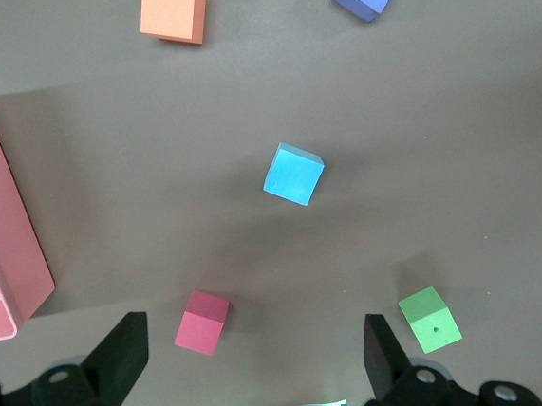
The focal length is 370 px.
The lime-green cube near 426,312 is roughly six centimetres across.
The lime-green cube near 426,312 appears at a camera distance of fifty-four centimetres.
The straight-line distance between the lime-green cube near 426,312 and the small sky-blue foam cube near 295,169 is twenty-nine centimetres.
